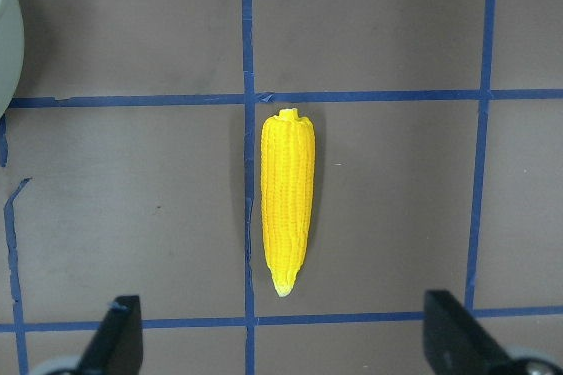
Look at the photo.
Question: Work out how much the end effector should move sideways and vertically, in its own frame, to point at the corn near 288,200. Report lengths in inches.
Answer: It's 1.0 inches to the right and 1.2 inches down in the gripper's frame.

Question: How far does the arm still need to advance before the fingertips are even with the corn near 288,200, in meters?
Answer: Around 0.272 meters to go.

